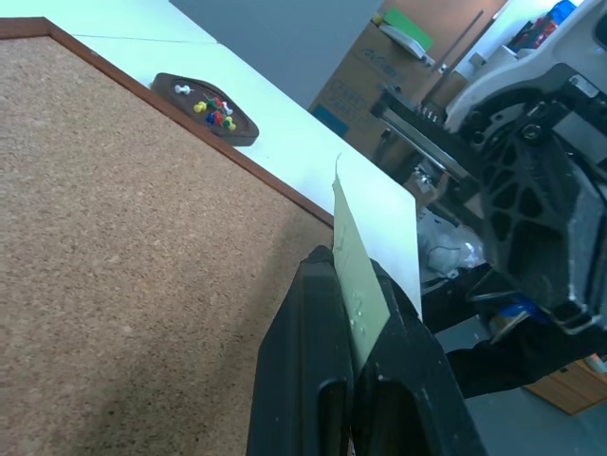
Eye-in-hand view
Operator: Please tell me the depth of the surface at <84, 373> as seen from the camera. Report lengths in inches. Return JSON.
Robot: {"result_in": 4.9}
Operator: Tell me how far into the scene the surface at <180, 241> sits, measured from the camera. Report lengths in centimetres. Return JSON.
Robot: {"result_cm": 19.7}
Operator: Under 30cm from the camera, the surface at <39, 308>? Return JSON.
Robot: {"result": true}
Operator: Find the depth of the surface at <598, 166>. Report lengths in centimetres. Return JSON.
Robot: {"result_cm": 10.8}
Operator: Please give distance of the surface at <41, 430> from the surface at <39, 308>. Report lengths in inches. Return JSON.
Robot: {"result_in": 1.6}
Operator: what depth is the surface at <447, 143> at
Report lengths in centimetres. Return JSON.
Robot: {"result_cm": 13.9}
